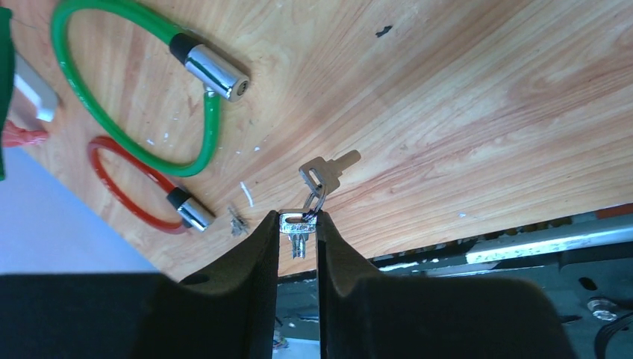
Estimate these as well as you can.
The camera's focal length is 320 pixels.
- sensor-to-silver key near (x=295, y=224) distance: 148 mm.
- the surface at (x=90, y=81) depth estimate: 343 mm.
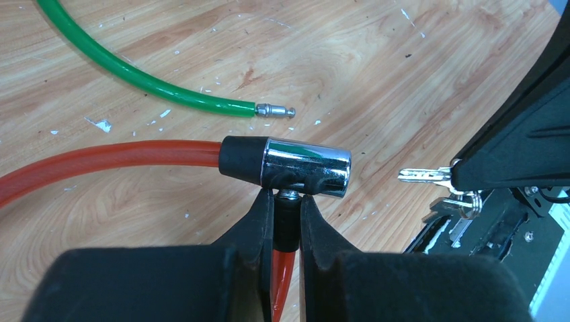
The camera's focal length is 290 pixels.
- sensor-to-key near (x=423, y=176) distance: 142 mm.
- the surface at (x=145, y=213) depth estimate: 196 mm.
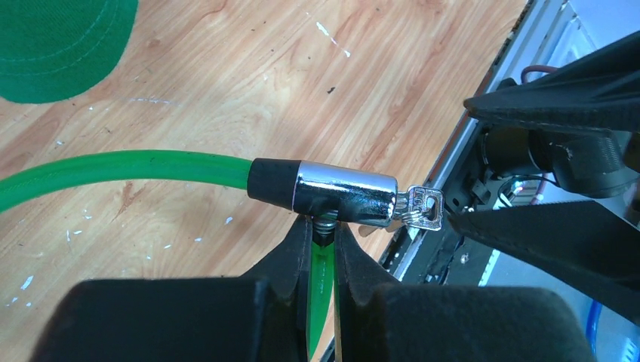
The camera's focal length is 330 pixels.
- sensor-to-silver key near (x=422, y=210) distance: 132 mm.
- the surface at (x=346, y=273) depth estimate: 83 mm.
